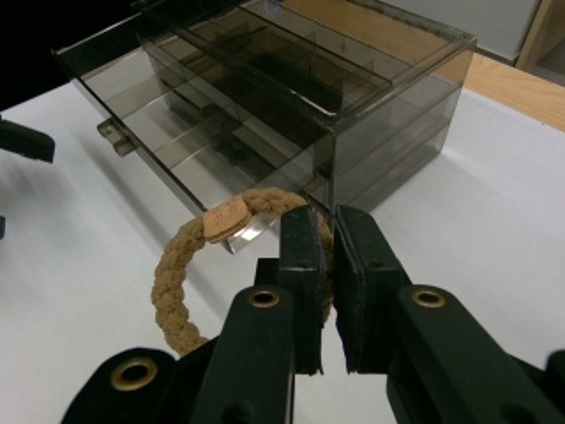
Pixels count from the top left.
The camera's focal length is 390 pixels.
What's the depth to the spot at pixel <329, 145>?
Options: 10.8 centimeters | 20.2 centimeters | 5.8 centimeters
20.2 centimeters
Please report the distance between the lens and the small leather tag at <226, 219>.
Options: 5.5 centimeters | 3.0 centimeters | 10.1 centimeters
10.1 centimeters
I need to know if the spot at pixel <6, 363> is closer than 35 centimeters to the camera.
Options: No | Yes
Yes
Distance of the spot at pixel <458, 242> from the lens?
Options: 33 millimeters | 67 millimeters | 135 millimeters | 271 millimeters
271 millimeters
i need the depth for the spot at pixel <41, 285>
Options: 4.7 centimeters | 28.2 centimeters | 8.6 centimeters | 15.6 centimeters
28.2 centimeters
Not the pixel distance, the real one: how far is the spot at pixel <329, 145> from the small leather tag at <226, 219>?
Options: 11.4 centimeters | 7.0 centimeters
11.4 centimeters
